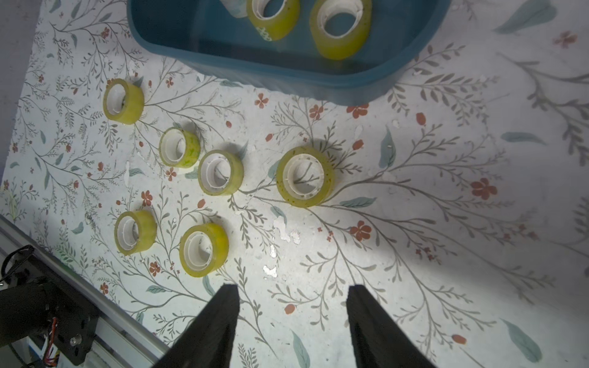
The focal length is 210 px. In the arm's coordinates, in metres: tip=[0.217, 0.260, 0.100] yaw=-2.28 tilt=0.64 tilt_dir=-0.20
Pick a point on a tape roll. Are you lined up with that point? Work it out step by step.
Tape roll: pixel (123, 95)
Where the gripper would land, going straight down: (328, 252)
Gap right in the image ≈ -0.262 m
Gap up in the image ≈ 0.166 m
Image right, in the arm's axes = (cos(yaw), sin(yaw)) = (cos(-2.28), sin(-2.28)) = (-0.651, -0.759)
Image up, in the arm's axes = (-sin(yaw), cos(yaw)) = (0.759, -0.651)
Move = gap right × image right + gap up × image up = -0.262 × (-0.651, -0.759) + 0.166 × (0.759, -0.651) = (0.297, 0.091) m
Target = tip + move = (0.217, 0.260) + (0.297, 0.091) = (0.514, 0.351) m
Distance to move = √(0.297² + 0.091²) = 0.311 m
Lined up (within 0.02 m)? 0.311 ≥ 0.02, so no
